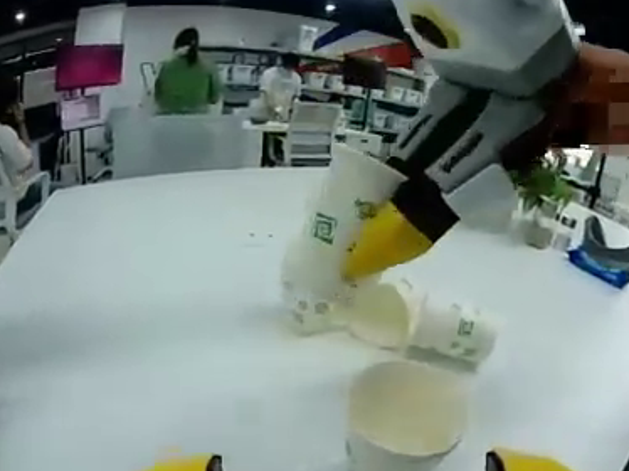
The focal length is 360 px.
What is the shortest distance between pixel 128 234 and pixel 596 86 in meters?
0.685

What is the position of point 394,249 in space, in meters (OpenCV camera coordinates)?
(0.041, 0.007, 0.182)

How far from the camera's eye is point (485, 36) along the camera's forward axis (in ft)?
0.407

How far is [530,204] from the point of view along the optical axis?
31.46 inches

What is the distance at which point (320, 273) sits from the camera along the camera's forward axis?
21.6cm

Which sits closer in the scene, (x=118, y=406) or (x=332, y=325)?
(x=118, y=406)

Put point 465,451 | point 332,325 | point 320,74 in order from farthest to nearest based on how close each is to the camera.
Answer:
point 320,74 > point 332,325 > point 465,451

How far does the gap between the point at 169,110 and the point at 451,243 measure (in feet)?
6.787

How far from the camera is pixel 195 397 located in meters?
0.279

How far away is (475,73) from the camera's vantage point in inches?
6.23

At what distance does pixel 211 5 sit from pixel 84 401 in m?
5.284

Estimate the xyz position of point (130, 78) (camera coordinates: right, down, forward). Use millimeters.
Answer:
(-2420, -2129, 3906)

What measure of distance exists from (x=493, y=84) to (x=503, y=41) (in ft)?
0.119

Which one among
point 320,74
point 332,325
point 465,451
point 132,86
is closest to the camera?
point 465,451

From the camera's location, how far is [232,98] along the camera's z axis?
4610mm

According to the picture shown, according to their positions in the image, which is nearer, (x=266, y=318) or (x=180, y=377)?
(x=180, y=377)

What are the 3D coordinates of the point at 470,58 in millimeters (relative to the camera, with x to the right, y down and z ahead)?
(71, -89, 146)

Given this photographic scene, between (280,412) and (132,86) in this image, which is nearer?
(280,412)

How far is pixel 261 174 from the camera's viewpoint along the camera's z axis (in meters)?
1.128

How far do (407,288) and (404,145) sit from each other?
0.668 feet

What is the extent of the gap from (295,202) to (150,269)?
0.431 metres

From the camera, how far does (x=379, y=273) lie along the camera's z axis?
0.638 feet

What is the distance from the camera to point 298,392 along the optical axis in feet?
0.979
